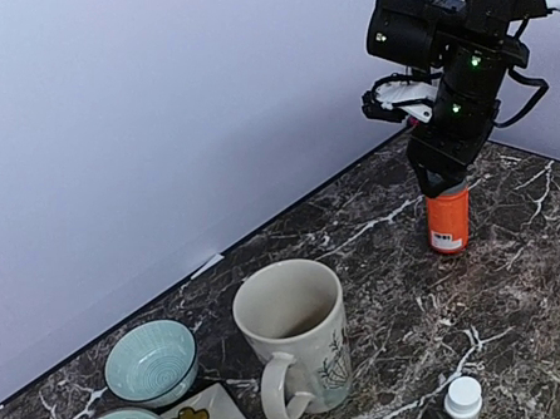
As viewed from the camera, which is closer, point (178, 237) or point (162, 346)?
point (162, 346)

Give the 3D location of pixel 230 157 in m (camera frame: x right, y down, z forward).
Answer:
(-0.074, -0.077, 0.635)

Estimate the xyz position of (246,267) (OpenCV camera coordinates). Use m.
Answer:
(-0.047, 0.083, 0.606)

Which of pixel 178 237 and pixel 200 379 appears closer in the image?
pixel 200 379

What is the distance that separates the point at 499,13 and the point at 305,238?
1.387 ft

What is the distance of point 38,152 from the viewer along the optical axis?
46.0 cm

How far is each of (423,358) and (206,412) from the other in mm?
234

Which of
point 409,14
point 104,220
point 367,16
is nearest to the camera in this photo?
point 409,14

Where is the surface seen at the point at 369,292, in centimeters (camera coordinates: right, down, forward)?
(11.0, 10.2, 51.3)

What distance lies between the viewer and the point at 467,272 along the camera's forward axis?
493mm

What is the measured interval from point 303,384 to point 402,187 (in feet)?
1.351

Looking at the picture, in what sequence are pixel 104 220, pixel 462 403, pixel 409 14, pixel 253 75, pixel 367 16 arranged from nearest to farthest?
pixel 462 403, pixel 409 14, pixel 104 220, pixel 253 75, pixel 367 16

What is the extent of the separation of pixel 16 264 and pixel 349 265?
1.431 ft

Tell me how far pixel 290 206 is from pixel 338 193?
0.086 m

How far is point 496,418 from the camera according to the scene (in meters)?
0.335

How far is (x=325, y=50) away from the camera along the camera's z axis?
681 millimetres

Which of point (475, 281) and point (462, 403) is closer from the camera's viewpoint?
point (462, 403)

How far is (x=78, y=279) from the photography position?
540 millimetres

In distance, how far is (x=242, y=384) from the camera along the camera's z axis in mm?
445

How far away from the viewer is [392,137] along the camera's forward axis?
85.1cm

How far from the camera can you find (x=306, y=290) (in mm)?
388

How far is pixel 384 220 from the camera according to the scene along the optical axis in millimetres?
617

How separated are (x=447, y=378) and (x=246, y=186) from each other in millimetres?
413
